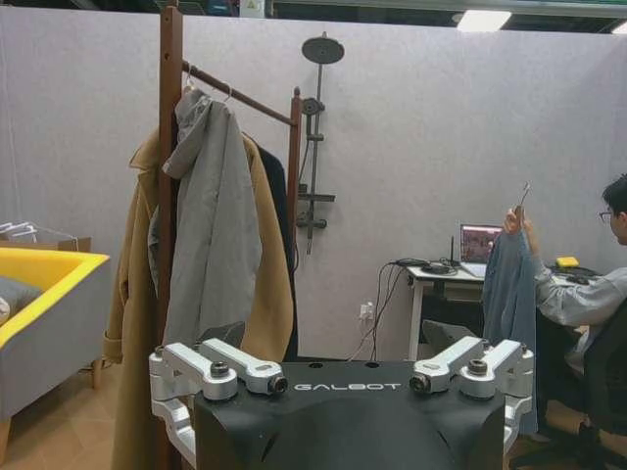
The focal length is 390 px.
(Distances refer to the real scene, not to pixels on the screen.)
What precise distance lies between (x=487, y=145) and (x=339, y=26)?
3.872 ft

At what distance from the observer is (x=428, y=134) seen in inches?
95.97

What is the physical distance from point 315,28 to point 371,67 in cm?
41.3

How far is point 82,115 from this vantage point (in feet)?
8.256

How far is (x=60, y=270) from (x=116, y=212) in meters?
0.623

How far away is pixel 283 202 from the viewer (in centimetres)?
105.3

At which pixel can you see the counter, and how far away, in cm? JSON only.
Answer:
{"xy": [440, 279], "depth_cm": 199.1}

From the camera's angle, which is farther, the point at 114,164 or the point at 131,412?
the point at 114,164

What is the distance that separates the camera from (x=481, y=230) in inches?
90.46

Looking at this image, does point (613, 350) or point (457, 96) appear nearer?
point (613, 350)

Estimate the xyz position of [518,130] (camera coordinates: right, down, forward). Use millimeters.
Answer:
(1274, -693, 2413)

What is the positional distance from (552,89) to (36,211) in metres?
3.458

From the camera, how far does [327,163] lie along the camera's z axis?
248.1cm

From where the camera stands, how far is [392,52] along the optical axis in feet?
7.865

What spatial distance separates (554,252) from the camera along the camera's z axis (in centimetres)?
248.0

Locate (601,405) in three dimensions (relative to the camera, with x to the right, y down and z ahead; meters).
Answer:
(0.983, 0.572, 1.322)

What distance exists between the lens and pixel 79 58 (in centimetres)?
248.1
